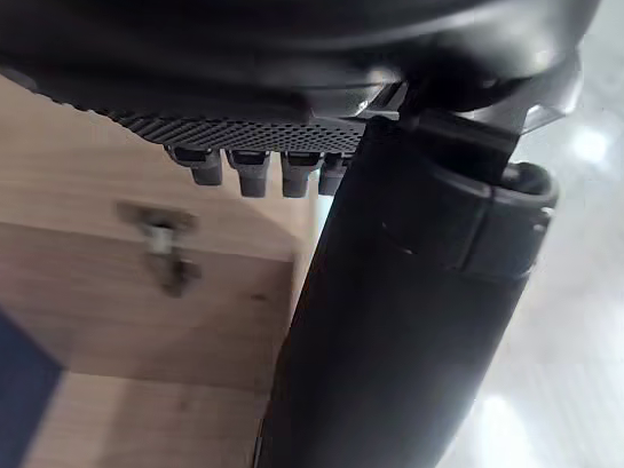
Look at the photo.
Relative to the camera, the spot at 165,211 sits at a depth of 27.0 cm.
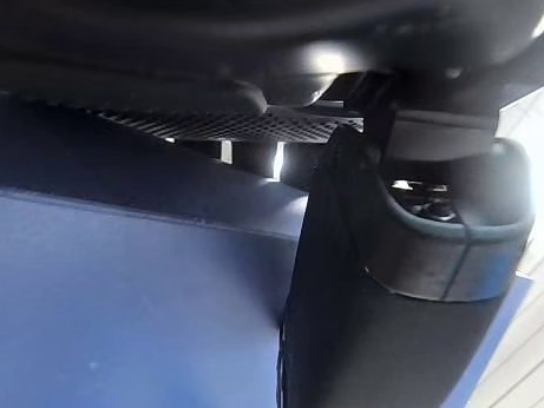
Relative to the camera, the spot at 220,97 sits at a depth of 5.9 cm.
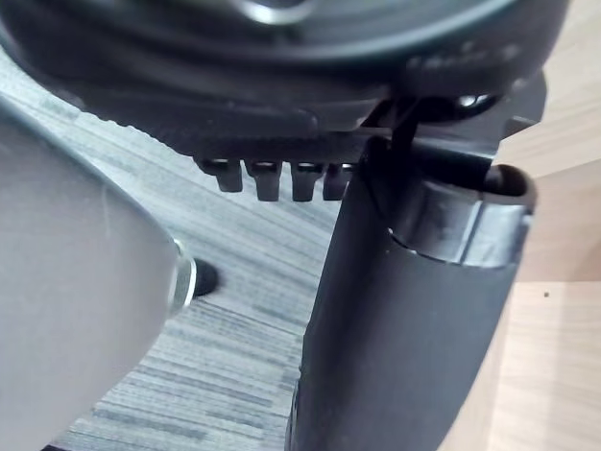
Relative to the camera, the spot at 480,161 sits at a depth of 4.6 cm.
